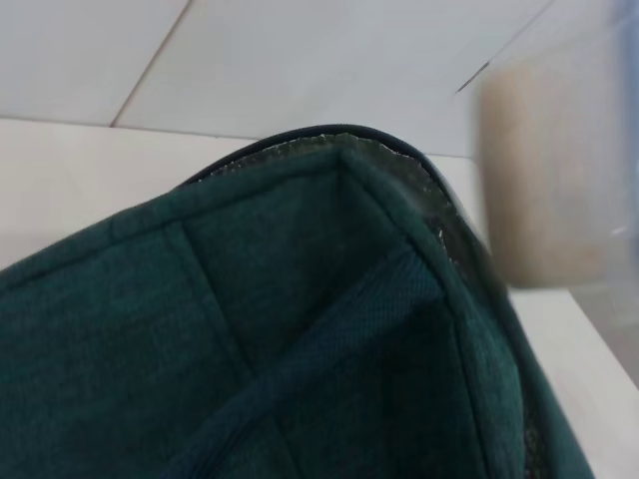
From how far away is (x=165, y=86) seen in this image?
0.430 m

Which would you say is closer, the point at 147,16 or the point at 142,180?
the point at 147,16

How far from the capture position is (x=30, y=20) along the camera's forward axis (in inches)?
13.00

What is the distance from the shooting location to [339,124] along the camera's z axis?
56.5cm

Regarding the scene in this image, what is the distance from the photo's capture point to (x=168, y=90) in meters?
0.436

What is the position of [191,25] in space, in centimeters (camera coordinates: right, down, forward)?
(-7.8, -13.9, 39.1)

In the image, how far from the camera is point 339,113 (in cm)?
58.5

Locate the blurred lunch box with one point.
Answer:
(559, 180)

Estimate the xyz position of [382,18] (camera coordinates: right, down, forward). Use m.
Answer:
(0.055, -0.178, 0.485)

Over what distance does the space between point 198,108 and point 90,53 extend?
0.110m

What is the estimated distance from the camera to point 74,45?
0.360 m

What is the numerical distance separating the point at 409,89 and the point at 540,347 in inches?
12.93

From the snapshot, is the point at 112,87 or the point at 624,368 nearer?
the point at 112,87

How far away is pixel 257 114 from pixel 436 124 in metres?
0.285

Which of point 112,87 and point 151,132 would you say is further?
point 151,132

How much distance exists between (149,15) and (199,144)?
0.144 meters

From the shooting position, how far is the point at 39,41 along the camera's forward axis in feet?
1.133

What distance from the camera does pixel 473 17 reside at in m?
0.551
